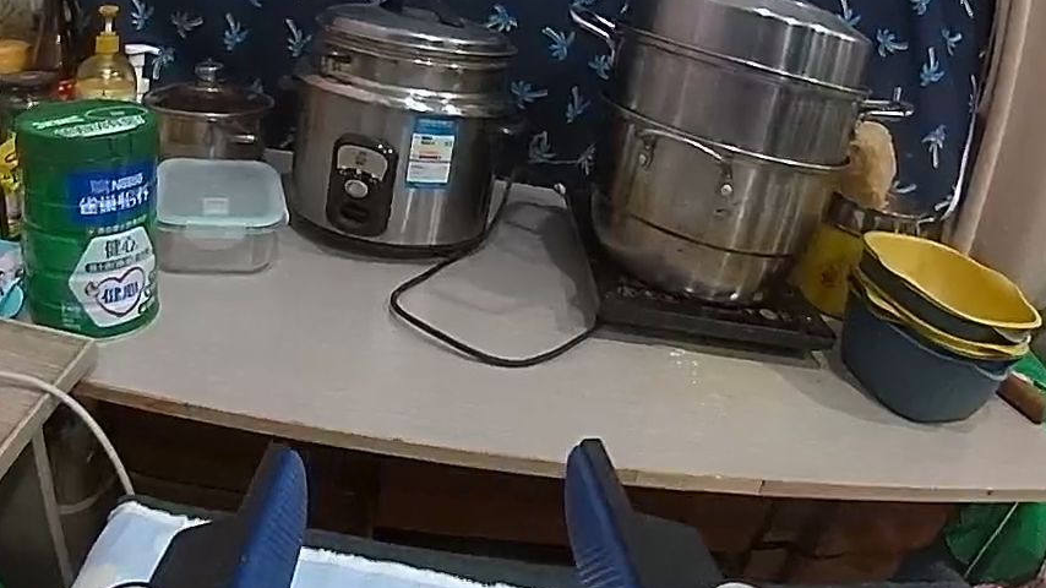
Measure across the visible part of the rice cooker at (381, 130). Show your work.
Real span ≈ 23.1 cm
Endpoints: (298, 124), (502, 140)
Span in pixels = √((502 − 298)² + (140 − 124)²) = 205 px
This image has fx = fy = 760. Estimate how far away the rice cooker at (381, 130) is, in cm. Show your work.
Distance = focal length × real span / span in pixels = 760 × 23.1 / 205 = 85.6 cm
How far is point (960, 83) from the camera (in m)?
0.900
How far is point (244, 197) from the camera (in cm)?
78.7
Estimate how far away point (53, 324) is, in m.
0.598
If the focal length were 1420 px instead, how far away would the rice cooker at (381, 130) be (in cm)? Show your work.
Distance = focal length × real span / span in pixels = 1420 × 23.1 / 205 = 160.0 cm
